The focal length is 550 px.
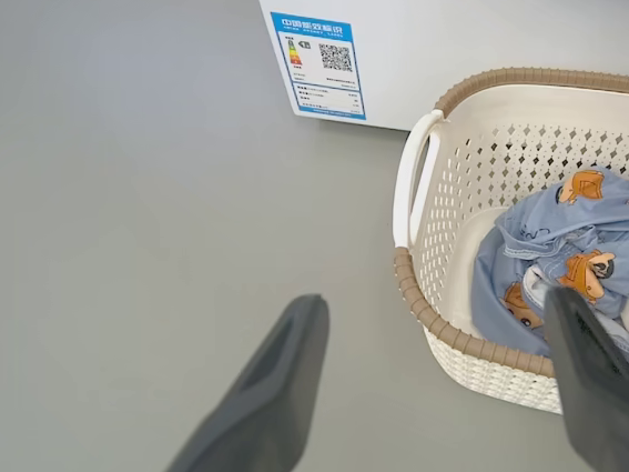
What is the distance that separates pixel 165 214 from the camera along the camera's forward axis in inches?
20.39

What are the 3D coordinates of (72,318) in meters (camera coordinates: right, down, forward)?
(-0.183, 0.064, 0.486)

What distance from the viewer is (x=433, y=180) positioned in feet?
1.153

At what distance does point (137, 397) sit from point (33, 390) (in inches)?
3.09

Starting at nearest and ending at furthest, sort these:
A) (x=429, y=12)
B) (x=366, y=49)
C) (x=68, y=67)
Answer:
(x=429, y=12)
(x=366, y=49)
(x=68, y=67)

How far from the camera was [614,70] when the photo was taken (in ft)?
1.159

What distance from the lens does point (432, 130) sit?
34.7 centimetres

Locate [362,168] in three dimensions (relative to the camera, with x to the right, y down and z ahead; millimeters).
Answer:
(44, -61, 504)

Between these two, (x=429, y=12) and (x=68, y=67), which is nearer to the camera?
(x=429, y=12)

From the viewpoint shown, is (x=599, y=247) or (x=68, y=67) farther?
(x=68, y=67)

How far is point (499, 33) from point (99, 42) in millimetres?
459

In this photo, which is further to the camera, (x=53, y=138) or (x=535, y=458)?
(x=53, y=138)

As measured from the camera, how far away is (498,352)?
270 mm

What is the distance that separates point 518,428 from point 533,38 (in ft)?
0.909

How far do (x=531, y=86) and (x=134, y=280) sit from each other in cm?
35.0

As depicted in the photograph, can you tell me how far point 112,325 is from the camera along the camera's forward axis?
47.6cm

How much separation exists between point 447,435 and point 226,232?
0.810 feet

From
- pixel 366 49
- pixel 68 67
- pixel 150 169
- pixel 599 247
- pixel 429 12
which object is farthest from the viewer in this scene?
pixel 68 67

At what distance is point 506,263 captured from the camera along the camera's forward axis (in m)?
0.387

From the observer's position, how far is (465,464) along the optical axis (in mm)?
370

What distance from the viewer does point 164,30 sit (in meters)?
0.640

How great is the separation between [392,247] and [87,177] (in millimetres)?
289

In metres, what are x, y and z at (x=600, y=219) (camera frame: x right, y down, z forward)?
(0.189, -0.010, 0.335)
